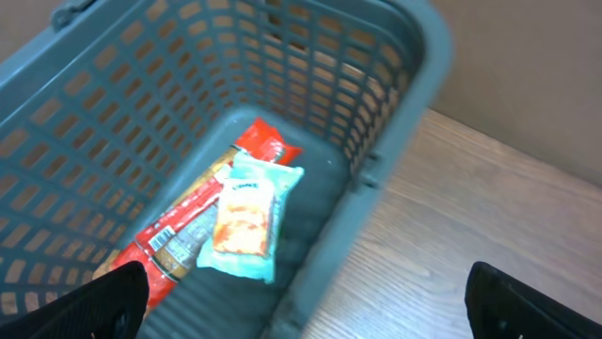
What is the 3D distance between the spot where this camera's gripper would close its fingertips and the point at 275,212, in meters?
0.219

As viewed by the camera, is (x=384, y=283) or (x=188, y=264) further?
(x=384, y=283)

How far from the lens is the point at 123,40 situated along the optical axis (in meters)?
0.294

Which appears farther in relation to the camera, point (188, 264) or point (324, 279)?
point (188, 264)

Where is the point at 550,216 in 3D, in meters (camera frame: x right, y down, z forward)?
(0.375, 0.068, 0.456)

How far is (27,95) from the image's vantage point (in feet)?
0.811

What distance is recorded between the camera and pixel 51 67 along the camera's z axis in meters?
0.252

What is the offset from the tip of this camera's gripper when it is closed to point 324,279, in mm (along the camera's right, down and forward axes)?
(14, 27, 75)

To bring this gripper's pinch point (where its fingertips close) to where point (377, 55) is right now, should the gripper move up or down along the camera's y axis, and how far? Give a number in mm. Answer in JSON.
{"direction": "up", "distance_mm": 144}

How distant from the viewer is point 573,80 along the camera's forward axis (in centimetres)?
38.1

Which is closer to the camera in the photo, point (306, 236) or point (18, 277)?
point (18, 277)

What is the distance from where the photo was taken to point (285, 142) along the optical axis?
0.477 metres

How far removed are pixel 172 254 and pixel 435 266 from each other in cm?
35.7

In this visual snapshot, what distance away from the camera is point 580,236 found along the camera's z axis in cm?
44.3

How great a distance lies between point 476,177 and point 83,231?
1.817ft

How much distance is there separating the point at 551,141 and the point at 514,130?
0.172ft

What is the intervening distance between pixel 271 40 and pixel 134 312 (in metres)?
0.346

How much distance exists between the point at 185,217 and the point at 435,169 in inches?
15.16

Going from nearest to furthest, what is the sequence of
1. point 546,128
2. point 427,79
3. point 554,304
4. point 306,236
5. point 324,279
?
1. point 554,304
2. point 324,279
3. point 427,79
4. point 306,236
5. point 546,128

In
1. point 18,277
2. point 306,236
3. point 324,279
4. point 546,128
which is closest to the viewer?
point 324,279

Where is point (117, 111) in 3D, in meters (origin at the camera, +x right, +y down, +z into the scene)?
(-0.198, -0.063, 0.324)

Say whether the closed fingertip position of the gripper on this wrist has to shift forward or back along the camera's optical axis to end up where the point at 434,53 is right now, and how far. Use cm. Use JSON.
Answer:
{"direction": "forward", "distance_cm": 13.1}

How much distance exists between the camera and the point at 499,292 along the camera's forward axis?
0.246 feet

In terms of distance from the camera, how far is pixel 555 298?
0.411m

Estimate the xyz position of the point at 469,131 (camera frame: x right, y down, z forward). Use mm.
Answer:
(286, -67, 520)

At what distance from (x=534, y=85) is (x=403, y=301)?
0.346m

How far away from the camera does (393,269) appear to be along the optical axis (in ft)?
1.415
